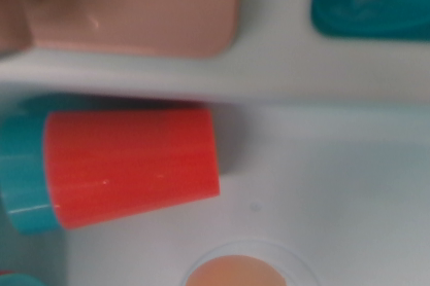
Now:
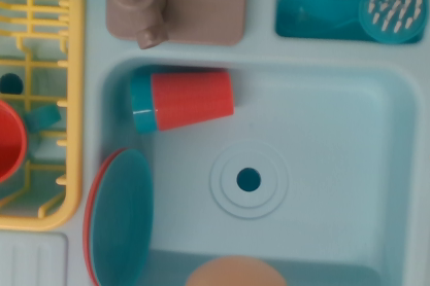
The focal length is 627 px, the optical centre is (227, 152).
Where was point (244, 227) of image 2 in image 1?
out of view
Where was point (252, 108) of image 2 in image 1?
[258, 176]
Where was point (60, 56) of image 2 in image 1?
out of view
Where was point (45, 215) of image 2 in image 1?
out of view
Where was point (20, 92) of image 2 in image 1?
out of view
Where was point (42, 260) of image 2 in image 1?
out of view
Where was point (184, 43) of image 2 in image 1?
[96, 50]
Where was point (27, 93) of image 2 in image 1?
out of view
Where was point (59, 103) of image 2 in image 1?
out of view
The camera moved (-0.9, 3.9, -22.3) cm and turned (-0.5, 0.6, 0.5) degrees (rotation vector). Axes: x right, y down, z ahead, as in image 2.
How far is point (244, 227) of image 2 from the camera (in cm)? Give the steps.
In image 1: out of view, so can't triangulate
Depth ≈ 47.3 cm
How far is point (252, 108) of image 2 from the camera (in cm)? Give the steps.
In image 1: (258, 176)
Lens distortion: small
Corrected for the turn = (258, 176) rotated by (0.5, -0.6, -0.5) degrees = (252, 170)
Parallax in y = 170 - 108 = 62 px
Pixels from centre = 170 - 152 = 18 px
Depth = (focal length · move down - pixels from centre · move ahead) / parallax = (627 · 3.9 - 18 · (-22.3)) / 62 = (2445.3 - (-401.4)) / 62 = 2846.7 / 62 = 45.9 cm
